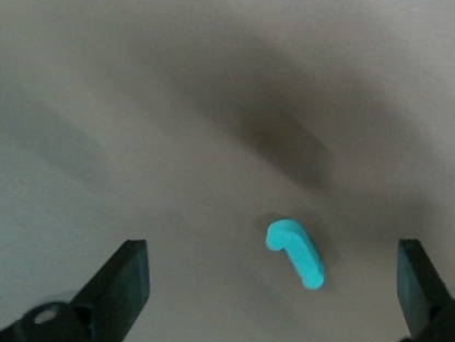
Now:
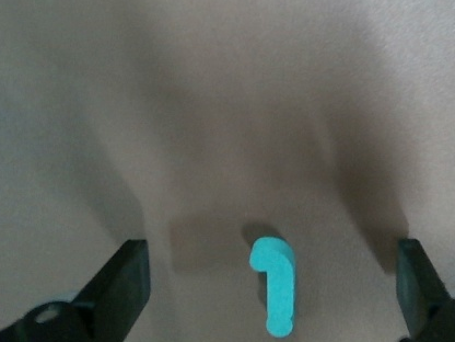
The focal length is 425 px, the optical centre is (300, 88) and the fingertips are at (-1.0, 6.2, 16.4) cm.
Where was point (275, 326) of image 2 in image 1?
[309, 281]
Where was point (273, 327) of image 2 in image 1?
[308, 282]
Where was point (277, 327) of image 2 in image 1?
[311, 281]
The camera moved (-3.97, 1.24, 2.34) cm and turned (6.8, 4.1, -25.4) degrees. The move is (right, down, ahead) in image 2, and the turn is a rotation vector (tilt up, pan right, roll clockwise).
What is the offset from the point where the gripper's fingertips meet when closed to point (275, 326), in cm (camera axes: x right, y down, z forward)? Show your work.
Match in image 1: (309, 281)
Lens distortion: small
With the camera's turn undone = (309, 281) rotated by (-6.8, -4.1, 25.4) degrees = (178, 323)
Disparity in x = 178 − 275 = -97 px
Pixels from centre = 178 − 300 = -122 px
Depth = (focal length × move right − pixels from centre × move ahead) / disparity = (425 × (-3.97) − (-122) × 2.34) / (-97) = (-1687.25 − (-285.48)) / (-97) = -1401.77 / (-97) = 14.5 cm
Right of the camera = (x − centre x) × depth / focal length = (275 − 300) × 14.5 / 425 = -0.9 cm
Down from the camera = (y − centre y) × depth / focal length = (326 − 88) × 14.5 / 425 = 8.1 cm
From the fingertips = (right, down, depth) − fingertips = (-0.9, 8.1, 14.5) − (-1.0, 6.2, 16.4) = (0.1, 1.9, -1.9) cm
Between the fingers? maybe
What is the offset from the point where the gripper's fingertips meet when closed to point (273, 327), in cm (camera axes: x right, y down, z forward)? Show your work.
Match in image 1: (308, 282)
Lens distortion: small
With the camera's turn undone = (308, 282) rotated by (-6.8, -4.1, 25.4) degrees = (176, 323)
Disparity in x = 176 − 273 = -97 px
Pixels from centre = 176 − 300 = -124 px
Depth = (focal length × move right − pixels from centre × move ahead) / disparity = (425 × (-3.97) − (-124) × 2.34) / (-97) = (-1687.25 − (-290.16)) / (-97) = -1397.09 / (-97) = 14.4 cm
Right of the camera = (x − centre x) × depth / focal length = (273 − 300) × 14.4 / 425 = -0.9 cm
Down from the camera = (y − centre y) × depth / focal length = (327 − 88) × 14.4 / 425 = 8.1 cm
From the fingertips = (right, down, depth) − fingertips = (-0.9, 8.1, 14.4) − (-1.0, 6.2, 16.4) = (0.1, 1.9, -2.0) cm
Between the fingers? maybe
